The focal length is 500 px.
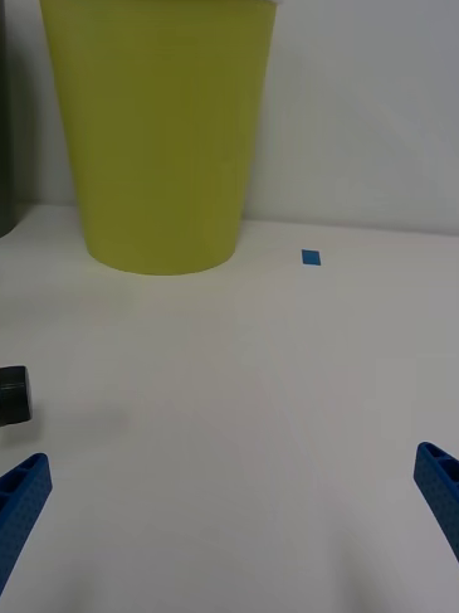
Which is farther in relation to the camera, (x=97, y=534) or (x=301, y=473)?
(x=301, y=473)

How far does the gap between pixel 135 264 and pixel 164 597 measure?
311 mm

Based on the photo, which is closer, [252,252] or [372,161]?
[252,252]

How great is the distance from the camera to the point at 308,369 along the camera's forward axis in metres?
0.352

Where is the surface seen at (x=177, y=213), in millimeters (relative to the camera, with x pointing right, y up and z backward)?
(-45, 81, -436)

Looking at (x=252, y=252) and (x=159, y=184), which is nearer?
(x=159, y=184)

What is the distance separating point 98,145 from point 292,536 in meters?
0.329

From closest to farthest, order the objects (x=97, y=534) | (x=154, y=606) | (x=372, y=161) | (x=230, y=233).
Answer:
(x=154, y=606) → (x=97, y=534) → (x=230, y=233) → (x=372, y=161)

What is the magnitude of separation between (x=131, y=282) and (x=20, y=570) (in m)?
0.276

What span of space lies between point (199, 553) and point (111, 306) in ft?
0.766

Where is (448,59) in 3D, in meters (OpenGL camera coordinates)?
(0.233, 0.263, -0.526)

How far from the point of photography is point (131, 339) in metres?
0.370

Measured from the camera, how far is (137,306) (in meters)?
0.412

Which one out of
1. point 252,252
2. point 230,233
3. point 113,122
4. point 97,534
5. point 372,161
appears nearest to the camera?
point 97,534

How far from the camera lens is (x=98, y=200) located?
0.441 meters

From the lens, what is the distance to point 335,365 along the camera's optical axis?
1.178 ft

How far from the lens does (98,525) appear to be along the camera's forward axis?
232 millimetres

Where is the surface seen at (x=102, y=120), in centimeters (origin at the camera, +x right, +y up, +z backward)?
(-10.1, 14.7, -39.4)

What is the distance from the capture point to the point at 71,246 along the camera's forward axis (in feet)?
1.673

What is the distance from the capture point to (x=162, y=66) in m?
0.364

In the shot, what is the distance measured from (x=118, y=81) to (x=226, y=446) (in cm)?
27.7

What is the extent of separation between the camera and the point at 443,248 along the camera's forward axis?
0.578m

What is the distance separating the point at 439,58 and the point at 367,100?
0.082 metres
